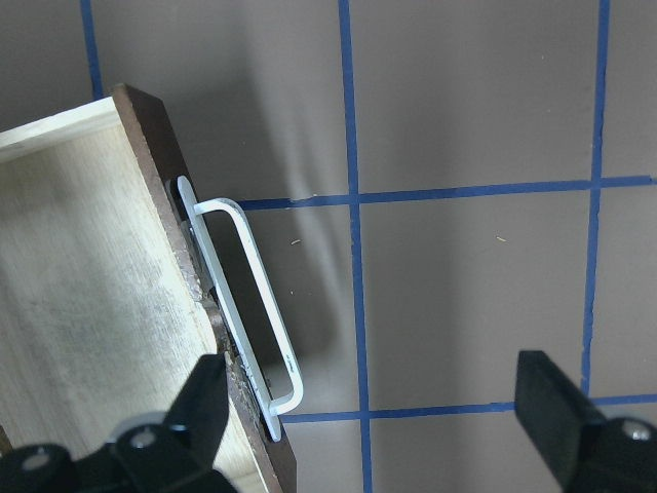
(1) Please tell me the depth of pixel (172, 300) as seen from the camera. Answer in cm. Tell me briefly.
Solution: About 37.0 centimeters from the camera.
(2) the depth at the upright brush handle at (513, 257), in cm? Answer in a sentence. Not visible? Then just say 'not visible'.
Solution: not visible
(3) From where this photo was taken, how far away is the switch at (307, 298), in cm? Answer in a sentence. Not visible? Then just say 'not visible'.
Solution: not visible
